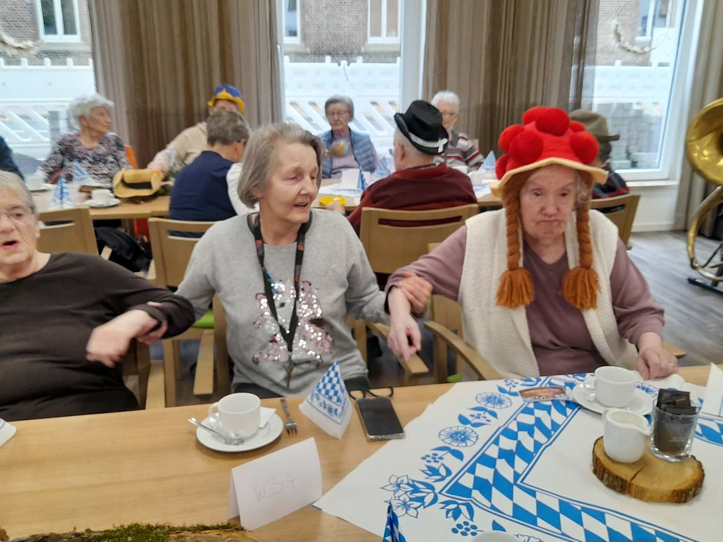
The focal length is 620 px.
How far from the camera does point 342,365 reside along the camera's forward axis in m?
1.85

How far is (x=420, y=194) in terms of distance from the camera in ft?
9.65

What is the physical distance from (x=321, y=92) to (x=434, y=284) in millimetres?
4093

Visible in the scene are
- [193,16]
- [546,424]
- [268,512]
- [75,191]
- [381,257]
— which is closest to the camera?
[268,512]

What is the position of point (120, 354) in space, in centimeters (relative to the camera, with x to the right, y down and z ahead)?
(-56, 20, 142)

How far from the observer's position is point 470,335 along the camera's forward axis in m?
1.87

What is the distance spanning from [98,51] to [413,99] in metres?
2.67

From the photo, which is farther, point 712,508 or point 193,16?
point 193,16

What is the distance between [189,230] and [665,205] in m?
5.39

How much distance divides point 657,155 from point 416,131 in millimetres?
4414

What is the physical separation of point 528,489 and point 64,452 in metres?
0.87

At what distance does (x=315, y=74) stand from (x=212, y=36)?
100 centimetres

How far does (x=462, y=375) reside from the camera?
189 centimetres

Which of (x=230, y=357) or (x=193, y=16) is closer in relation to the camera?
(x=230, y=357)

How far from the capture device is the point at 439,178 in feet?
9.70

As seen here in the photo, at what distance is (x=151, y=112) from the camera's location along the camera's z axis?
4.95 metres

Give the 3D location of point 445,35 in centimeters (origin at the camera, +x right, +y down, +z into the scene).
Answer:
(71, -200, 526)

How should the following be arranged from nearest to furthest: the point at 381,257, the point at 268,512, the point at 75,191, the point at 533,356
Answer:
the point at 268,512, the point at 533,356, the point at 381,257, the point at 75,191

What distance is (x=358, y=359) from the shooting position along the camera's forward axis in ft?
6.19

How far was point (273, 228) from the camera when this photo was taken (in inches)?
72.5

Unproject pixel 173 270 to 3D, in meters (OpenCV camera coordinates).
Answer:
(-0.76, 0.00, 2.48)

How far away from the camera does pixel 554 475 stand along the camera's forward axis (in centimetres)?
112
